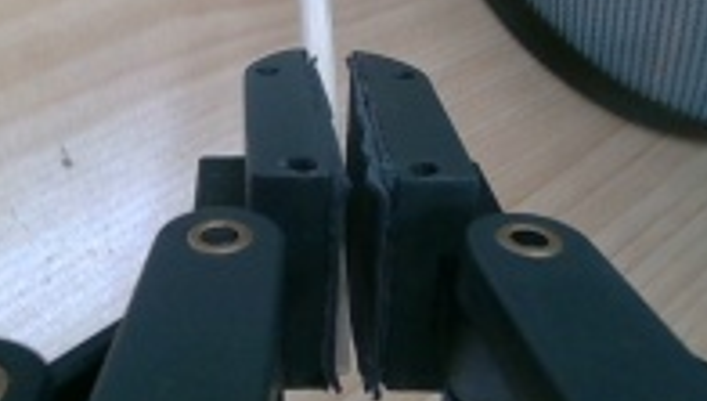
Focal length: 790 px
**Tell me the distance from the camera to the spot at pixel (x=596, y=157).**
Maybe 27.1 cm.

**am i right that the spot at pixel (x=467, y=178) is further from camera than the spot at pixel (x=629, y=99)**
no

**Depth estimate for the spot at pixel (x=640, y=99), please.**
It's roughly 27.1 cm from the lens.

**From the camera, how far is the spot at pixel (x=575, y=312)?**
Depth: 6.9 cm.

